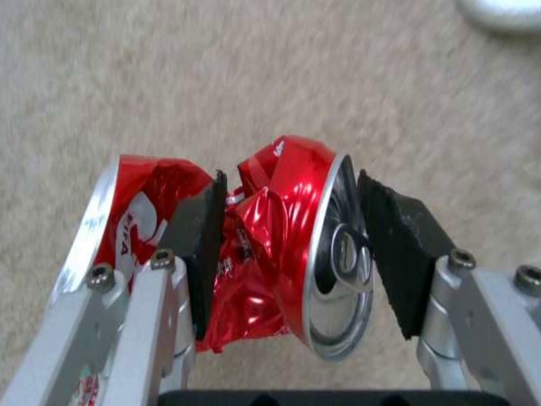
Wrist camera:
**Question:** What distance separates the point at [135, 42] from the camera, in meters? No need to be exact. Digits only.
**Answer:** 0.23

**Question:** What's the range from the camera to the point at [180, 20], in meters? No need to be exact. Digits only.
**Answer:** 0.24

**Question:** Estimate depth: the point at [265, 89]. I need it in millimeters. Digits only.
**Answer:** 214

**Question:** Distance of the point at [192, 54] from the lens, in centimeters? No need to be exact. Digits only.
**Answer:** 23

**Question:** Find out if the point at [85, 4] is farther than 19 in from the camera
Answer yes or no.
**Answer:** no

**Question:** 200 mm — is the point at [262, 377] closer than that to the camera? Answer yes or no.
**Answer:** yes

